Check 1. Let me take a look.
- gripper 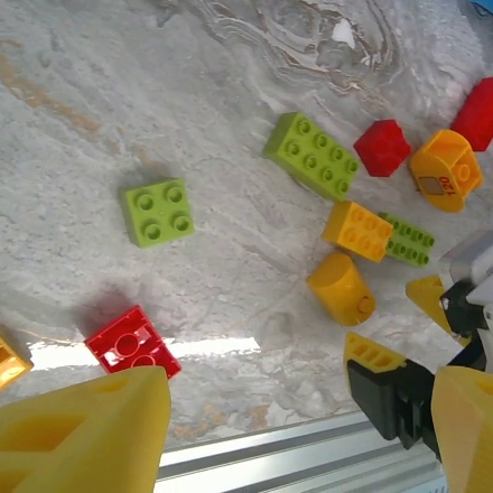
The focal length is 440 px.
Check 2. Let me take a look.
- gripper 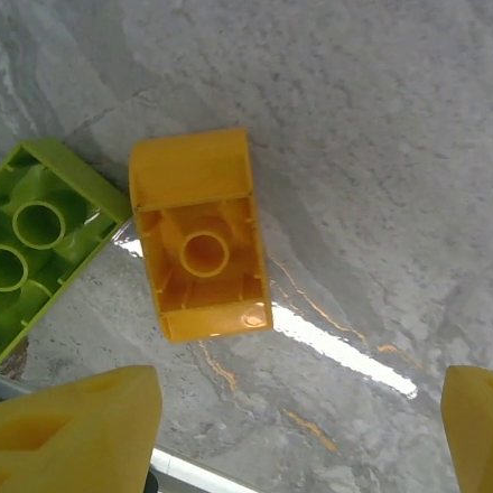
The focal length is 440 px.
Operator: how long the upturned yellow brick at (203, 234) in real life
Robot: I'd put the upturned yellow brick at (203, 234) at 0.06 meters.
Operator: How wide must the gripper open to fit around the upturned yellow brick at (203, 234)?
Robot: 0.03 meters, roughly.
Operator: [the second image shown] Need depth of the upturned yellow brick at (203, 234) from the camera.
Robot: About 0.12 meters.
